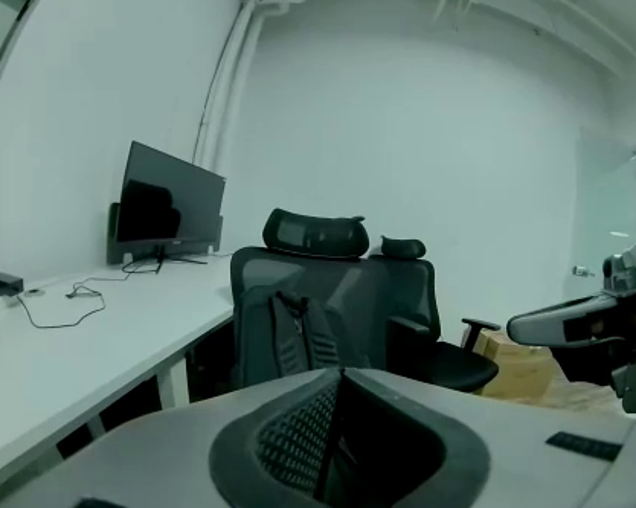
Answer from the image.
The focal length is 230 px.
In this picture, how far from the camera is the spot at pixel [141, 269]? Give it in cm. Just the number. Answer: 85.3
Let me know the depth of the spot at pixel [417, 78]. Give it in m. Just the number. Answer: 1.545
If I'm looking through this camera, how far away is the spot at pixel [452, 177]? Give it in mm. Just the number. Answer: 1560
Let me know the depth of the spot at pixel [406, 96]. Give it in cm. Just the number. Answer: 156.6
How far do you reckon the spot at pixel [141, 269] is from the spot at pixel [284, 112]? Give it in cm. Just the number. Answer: 151.6
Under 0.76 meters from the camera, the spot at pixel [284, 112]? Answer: Nope.
